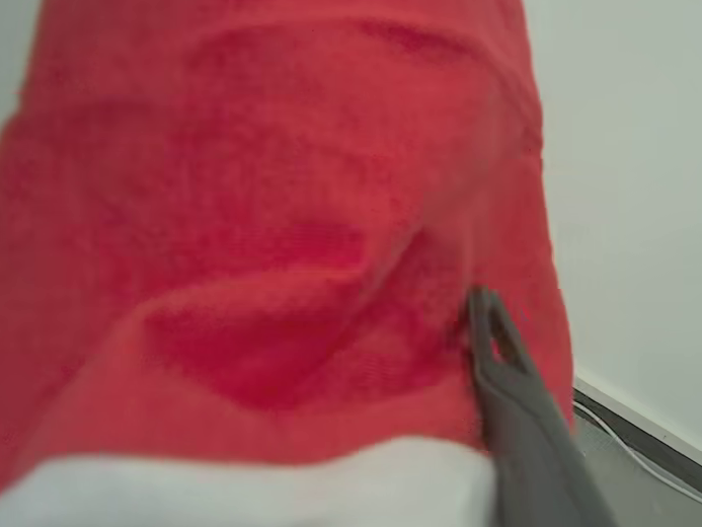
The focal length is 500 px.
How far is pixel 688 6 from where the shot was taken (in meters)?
0.350

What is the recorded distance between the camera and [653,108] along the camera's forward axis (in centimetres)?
38.5

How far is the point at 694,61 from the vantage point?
35.8cm

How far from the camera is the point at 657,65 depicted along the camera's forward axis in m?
0.375

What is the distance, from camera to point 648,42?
0.375 m

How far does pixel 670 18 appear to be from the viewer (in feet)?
1.182

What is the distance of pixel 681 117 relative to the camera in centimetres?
37.3
